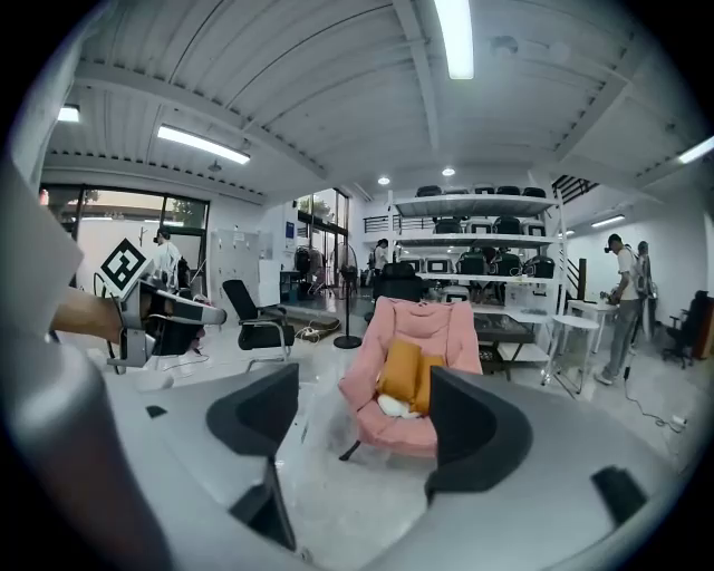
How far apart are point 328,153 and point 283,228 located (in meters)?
2.868

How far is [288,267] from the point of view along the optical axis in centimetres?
477.5

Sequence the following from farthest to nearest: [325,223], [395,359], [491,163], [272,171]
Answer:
[325,223]
[272,171]
[491,163]
[395,359]

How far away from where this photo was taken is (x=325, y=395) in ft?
4.341

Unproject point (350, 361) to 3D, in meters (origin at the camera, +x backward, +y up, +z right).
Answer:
(-1.934, -0.946, -0.108)

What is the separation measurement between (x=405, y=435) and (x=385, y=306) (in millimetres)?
786

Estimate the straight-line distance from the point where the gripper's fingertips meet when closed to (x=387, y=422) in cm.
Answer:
75.0

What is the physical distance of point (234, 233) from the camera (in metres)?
2.871

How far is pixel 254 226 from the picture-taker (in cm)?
373.8

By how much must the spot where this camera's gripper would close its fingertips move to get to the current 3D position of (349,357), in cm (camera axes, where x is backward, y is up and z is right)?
(-193.5, -88.3, -12.1)

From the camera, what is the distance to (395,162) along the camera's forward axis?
7.566 feet

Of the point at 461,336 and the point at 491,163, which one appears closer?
the point at 461,336

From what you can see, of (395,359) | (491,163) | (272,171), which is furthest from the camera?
(272,171)

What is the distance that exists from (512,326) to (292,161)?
11.142ft

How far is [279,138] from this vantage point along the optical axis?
184.9cm

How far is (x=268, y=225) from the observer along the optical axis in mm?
4089

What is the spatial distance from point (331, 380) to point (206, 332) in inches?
100.97

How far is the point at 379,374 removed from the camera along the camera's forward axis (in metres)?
0.844

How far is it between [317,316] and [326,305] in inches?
29.86

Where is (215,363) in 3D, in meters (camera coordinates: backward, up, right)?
(-1.585, -0.973, -1.771)

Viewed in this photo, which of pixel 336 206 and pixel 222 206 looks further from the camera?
pixel 336 206

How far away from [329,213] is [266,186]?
398.3 centimetres

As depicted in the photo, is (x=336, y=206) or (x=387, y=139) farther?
(x=336, y=206)

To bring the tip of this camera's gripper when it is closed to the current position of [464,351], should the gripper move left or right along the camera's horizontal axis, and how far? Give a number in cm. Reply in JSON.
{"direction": "right", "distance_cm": 58.1}

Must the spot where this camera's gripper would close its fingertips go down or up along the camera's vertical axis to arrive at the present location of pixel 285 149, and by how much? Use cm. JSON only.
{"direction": "up", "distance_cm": 204.0}

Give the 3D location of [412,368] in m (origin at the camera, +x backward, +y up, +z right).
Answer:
(-0.777, -0.427, 0.264)

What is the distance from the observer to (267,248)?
149.79 inches
